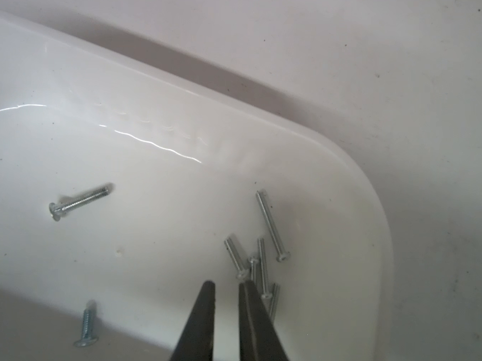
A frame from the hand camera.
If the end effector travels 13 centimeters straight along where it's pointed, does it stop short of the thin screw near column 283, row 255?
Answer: No.
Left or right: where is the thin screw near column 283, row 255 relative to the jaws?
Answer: Right.
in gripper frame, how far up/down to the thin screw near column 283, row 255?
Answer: Down: 3.7 centimeters.
